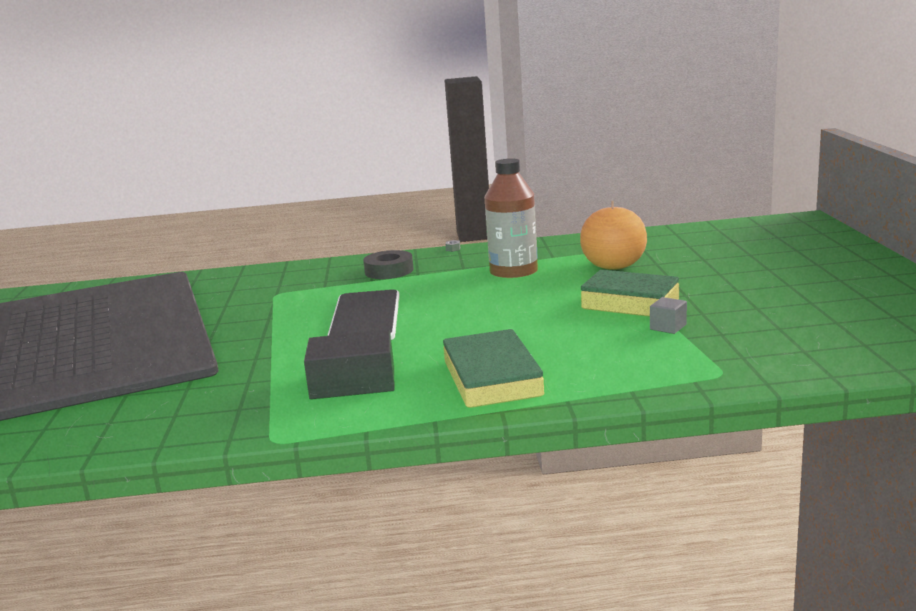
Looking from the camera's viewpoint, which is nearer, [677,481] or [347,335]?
[347,335]

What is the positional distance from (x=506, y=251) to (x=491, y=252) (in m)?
0.02

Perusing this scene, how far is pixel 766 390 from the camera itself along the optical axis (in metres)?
0.82

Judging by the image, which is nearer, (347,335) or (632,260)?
(347,335)

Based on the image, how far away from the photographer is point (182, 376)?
93.2 cm

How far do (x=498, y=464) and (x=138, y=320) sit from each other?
156.6 centimetres

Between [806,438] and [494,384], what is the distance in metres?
0.83

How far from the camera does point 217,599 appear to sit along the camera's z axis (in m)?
2.06

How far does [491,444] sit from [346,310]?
13.06 inches

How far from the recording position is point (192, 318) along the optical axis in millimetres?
1078

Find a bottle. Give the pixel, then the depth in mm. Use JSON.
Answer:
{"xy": [511, 222], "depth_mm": 1135}

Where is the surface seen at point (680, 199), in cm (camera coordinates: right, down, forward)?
(52.8, -25.2, 221.9)

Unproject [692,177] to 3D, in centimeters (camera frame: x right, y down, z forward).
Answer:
(55.3, -30.1, 220.4)

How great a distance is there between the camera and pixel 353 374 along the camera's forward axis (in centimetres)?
86.7

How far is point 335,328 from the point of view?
1021mm

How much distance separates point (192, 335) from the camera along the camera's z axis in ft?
3.36

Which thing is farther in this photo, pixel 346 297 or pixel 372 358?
pixel 346 297

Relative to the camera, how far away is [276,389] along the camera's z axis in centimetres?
90.2

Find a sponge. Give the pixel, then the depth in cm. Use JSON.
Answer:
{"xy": [627, 291], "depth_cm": 100.5}
